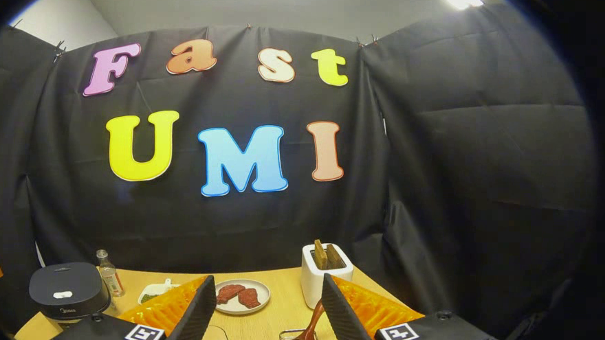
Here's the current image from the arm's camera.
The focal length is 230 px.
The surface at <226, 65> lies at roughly 872 mm from the camera.
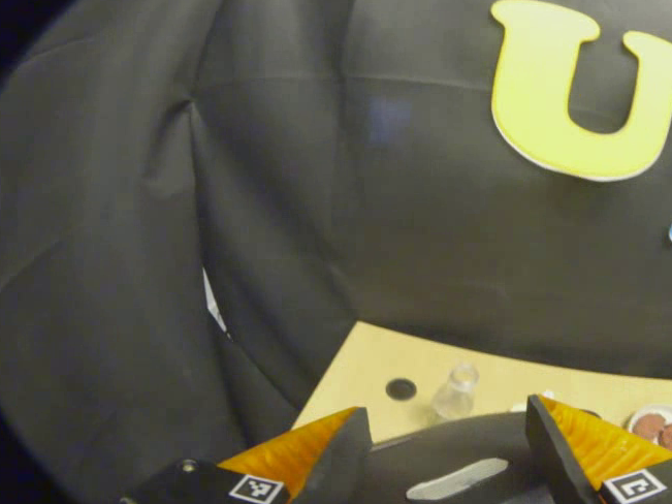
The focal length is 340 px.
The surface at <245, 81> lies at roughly 539 mm from the camera.
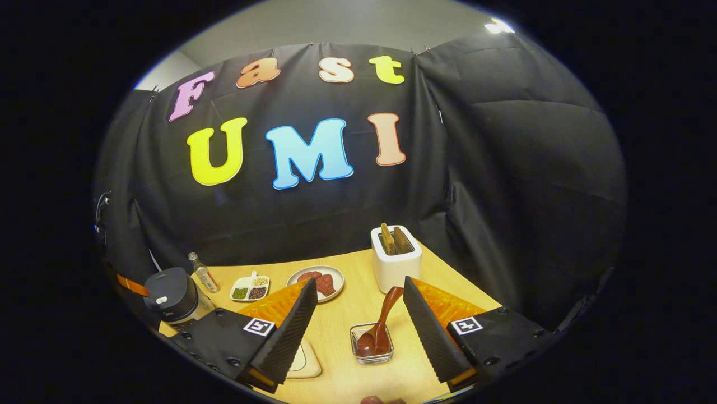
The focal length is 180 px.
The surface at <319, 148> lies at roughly 734 mm from the camera.
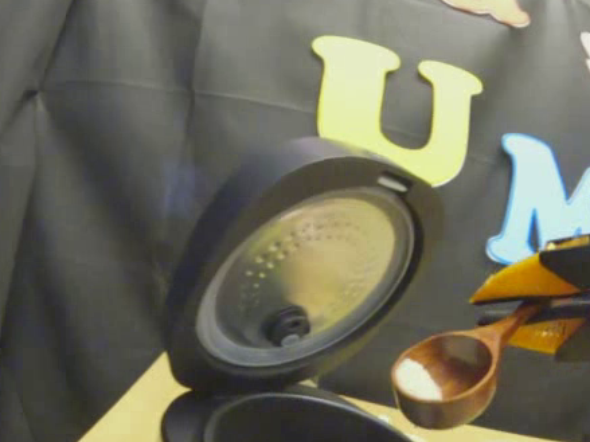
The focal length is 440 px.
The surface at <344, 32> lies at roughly 864 mm from the camera.
